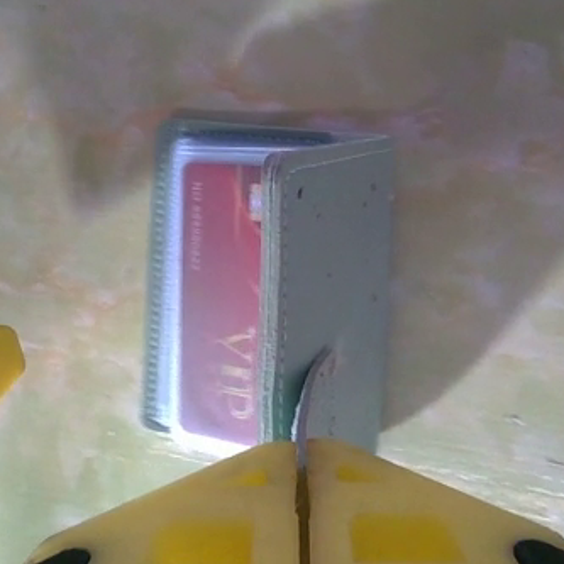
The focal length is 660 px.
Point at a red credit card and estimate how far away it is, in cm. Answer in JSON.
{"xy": [222, 193], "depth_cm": 19.9}
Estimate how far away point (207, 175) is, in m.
0.20
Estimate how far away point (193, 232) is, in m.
0.20
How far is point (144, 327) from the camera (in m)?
0.23
